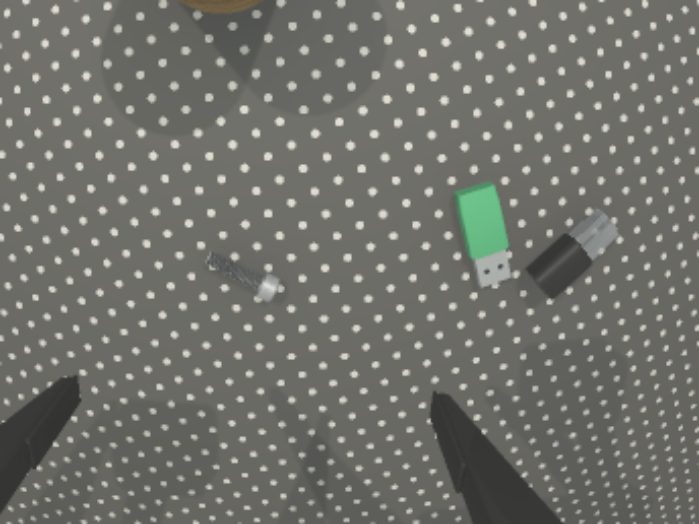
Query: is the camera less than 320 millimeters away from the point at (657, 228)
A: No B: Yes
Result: B
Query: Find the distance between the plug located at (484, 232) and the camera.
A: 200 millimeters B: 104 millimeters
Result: A
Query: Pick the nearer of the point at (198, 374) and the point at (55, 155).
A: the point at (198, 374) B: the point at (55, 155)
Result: B
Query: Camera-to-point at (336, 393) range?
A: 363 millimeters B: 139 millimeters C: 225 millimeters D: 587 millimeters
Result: C
